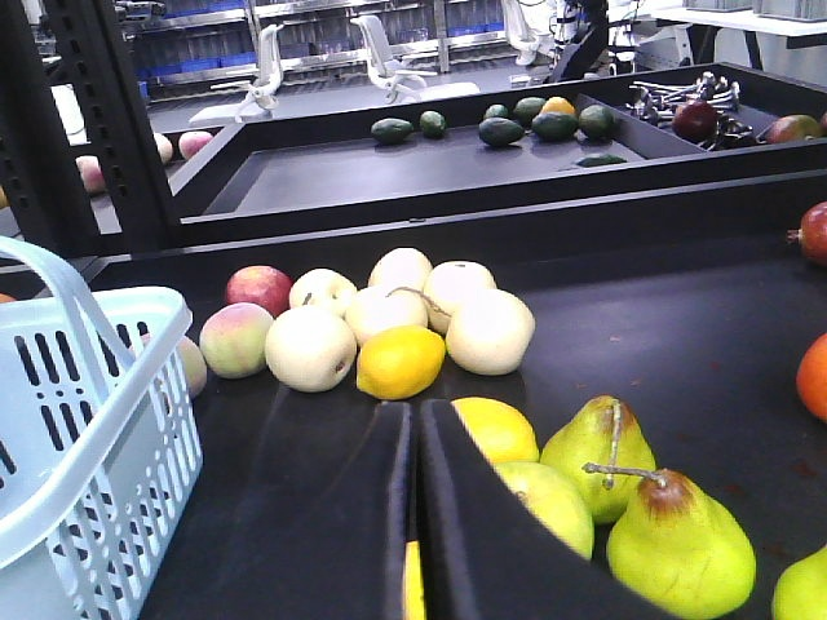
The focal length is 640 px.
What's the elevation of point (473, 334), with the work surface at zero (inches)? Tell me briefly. Measured up from the work surface, point (473, 334) is at 2.1 inches.
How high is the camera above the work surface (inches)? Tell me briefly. The lens's height over the work surface is 14.0 inches.
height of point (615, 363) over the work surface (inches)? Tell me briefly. Relative to the work surface, the height of point (615, 363) is 0.0 inches.
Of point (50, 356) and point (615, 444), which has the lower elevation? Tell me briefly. The one that's lower is point (615, 444).
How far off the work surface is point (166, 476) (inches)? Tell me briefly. Measured up from the work surface, point (166, 476) is at 2.2 inches.
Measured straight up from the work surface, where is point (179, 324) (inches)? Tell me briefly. Point (179, 324) is 5.8 inches above the work surface.
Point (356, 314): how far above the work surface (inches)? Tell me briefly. Relative to the work surface, the height of point (356, 314) is 2.2 inches.
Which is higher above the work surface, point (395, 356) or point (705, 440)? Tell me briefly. Of point (395, 356) and point (705, 440), point (395, 356) is higher.
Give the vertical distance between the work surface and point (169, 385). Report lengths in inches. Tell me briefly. Point (169, 385) is 4.2 inches above the work surface.
